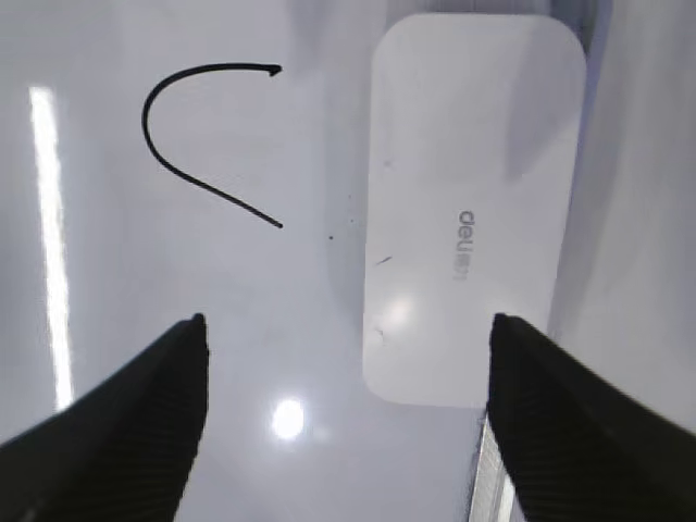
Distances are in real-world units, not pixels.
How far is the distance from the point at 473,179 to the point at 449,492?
15.3 centimetres

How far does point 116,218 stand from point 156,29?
72 millimetres

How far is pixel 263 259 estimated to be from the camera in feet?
0.687

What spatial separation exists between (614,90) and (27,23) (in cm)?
20.4

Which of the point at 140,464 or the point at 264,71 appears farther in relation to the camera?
the point at 264,71

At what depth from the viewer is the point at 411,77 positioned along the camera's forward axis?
155mm

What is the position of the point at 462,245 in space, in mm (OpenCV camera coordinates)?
(36, 1, 169)

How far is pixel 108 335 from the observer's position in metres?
0.225

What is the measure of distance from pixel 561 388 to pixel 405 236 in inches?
3.50

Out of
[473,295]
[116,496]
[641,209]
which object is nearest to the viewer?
[116,496]

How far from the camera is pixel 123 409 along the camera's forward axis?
8.0 centimetres

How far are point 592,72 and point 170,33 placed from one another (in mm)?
145

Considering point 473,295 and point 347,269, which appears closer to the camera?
point 473,295

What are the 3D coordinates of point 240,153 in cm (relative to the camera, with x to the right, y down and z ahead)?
(-4.0, -3.2, 19.6)

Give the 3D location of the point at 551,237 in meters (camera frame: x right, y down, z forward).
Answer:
(0.063, -0.001, 0.166)

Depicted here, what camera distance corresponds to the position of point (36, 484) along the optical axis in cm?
6.3

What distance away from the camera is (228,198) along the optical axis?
202 mm

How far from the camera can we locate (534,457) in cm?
9.2

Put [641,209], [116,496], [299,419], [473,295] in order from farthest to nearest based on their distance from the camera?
1. [299,419]
2. [641,209]
3. [473,295]
4. [116,496]

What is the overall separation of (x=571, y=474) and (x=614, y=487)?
1.1cm

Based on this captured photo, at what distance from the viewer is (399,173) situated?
163mm

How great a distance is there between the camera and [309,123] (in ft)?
0.624

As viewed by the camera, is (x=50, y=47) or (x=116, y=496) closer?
(x=116, y=496)
